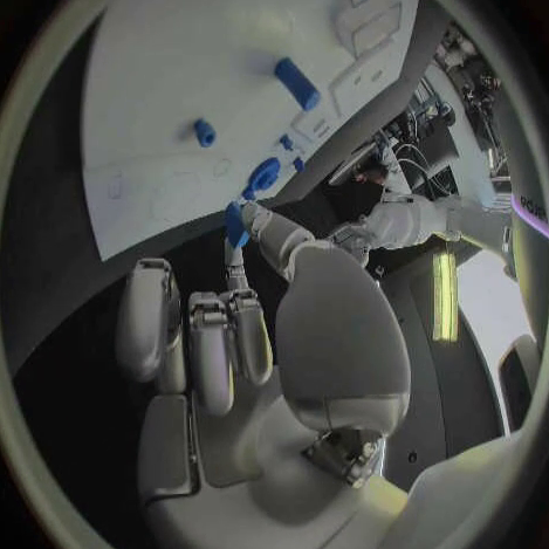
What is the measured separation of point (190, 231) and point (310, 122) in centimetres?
23.7

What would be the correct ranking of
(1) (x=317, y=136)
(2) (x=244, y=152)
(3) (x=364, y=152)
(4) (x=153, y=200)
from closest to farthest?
(4) (x=153, y=200) < (2) (x=244, y=152) < (1) (x=317, y=136) < (3) (x=364, y=152)

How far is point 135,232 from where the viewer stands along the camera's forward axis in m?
0.130

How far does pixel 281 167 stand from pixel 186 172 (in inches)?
8.04

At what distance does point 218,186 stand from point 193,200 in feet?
0.123

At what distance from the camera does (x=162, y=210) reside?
143 mm

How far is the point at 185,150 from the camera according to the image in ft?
0.320

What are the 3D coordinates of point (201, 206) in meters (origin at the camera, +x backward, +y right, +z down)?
(-0.204, -0.104, -0.079)

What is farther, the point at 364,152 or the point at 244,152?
the point at 364,152

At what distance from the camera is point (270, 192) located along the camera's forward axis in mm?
361

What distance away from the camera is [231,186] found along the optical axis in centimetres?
22.0

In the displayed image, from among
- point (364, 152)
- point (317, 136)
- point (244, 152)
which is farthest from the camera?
point (364, 152)

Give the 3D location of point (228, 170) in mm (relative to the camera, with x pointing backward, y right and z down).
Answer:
(-181, -59, -108)

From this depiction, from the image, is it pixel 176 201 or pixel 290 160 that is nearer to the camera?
pixel 176 201

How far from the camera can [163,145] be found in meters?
0.077

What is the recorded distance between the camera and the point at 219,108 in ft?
0.291

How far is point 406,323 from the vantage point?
1.745m

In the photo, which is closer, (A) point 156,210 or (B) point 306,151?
(A) point 156,210

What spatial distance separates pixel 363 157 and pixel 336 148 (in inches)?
47.84

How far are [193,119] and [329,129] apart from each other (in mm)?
268

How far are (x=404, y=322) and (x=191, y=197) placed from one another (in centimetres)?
264.7

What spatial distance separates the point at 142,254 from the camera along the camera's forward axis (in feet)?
0.571

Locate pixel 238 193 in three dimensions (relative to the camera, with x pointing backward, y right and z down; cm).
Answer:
(-25.5, -6.3, -11.3)
